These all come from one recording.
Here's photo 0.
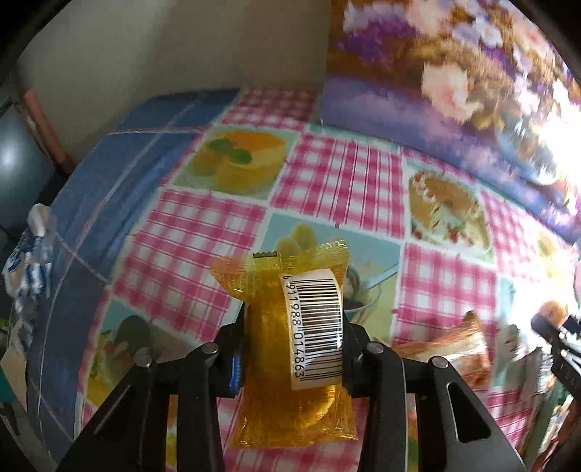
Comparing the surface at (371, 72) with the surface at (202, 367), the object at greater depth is the surface at (371, 72).
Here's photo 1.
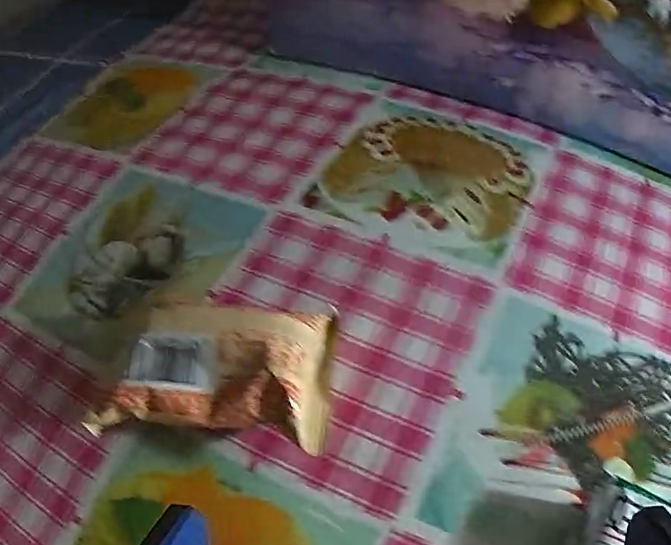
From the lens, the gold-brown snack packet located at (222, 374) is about 19.3 centimeters away.
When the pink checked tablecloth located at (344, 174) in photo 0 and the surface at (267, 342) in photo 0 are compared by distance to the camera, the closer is the surface at (267, 342) in photo 0.
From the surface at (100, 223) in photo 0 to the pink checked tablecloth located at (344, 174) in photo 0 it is 28.6 centimeters.
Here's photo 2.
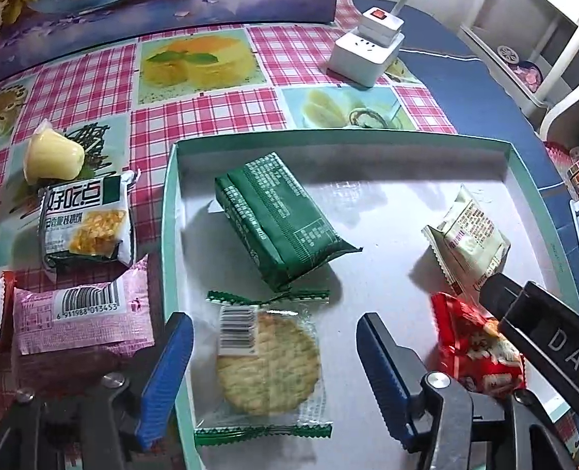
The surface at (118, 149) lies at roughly 20.3 centimeters from the camera.
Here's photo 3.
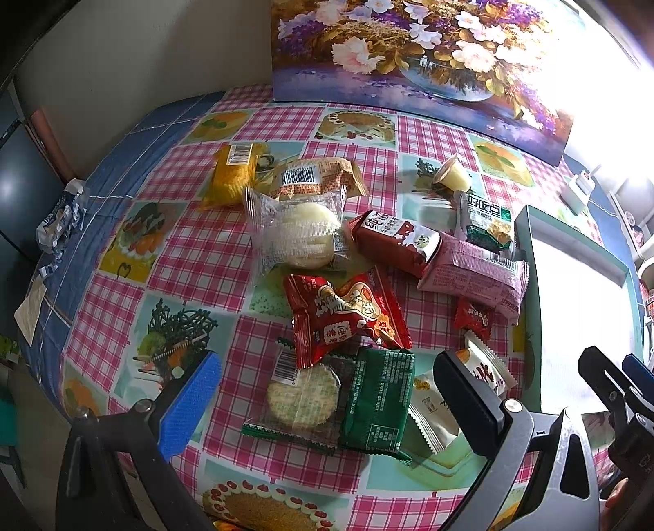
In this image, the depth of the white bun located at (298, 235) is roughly 19.0 centimeters.
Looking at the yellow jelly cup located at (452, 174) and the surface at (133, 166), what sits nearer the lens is the yellow jelly cup located at (452, 174).
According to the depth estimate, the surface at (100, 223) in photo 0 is 19.4 centimeters from the camera.
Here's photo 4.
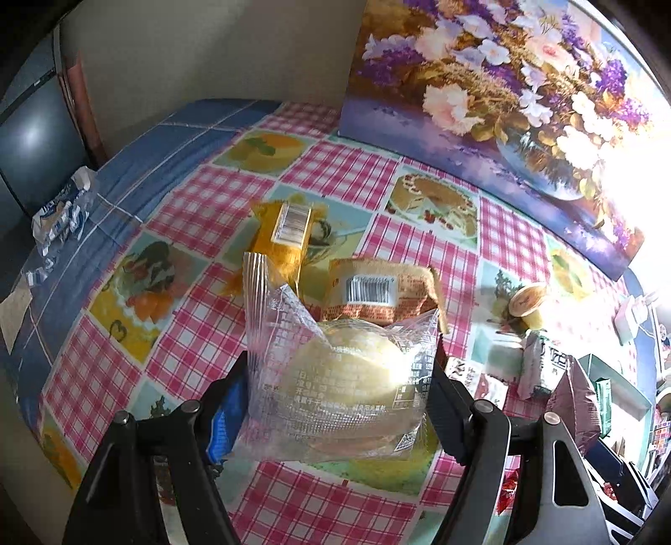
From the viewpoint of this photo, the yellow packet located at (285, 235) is 18.7 centimeters away.
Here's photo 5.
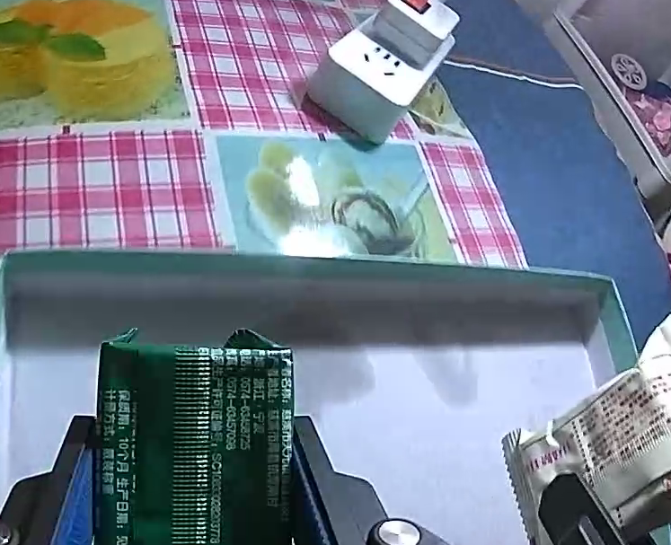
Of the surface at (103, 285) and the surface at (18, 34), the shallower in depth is the surface at (103, 285).
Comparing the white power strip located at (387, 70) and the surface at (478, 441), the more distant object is the white power strip located at (387, 70).
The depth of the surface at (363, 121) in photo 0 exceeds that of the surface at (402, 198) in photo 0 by 3.2 centimeters.
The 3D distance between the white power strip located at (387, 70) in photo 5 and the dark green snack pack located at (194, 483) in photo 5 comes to 23.2 centimeters.
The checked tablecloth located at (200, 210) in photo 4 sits 25.3 centimeters from the camera.
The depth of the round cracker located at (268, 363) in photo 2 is 13.6 centimeters.
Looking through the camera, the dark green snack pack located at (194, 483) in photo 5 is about 9.7 centimeters away.
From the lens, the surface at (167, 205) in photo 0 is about 19.8 centimeters away.
